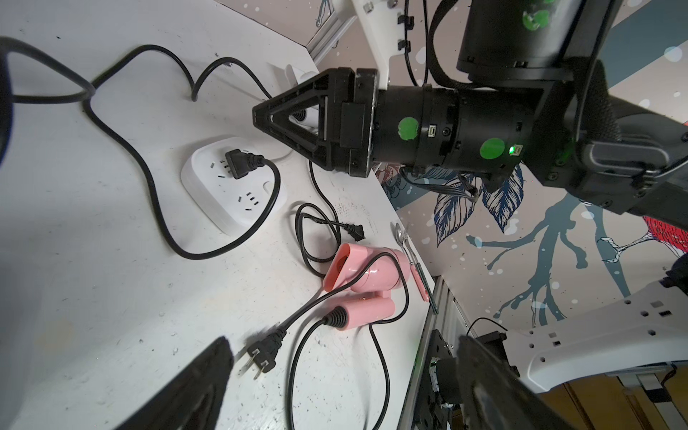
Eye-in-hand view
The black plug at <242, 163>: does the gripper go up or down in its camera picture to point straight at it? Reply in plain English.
It's up.
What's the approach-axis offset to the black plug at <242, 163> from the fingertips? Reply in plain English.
18.8 cm.
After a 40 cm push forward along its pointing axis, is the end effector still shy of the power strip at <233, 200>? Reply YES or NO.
NO
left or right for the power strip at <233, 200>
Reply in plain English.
From what I can see, left.
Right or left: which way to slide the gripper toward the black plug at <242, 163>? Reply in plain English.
Left!
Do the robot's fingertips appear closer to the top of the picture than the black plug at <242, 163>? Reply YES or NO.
NO.
